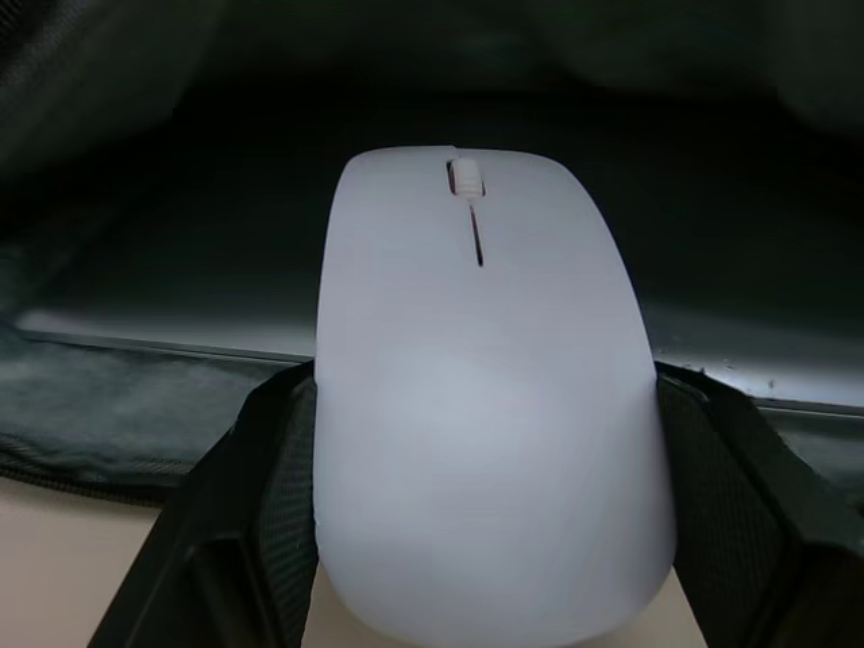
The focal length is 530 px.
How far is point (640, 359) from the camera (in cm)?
8.6
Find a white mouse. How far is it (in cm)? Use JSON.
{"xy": [493, 493], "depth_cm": 7.4}
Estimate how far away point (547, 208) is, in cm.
10.8
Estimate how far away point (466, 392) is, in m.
0.079
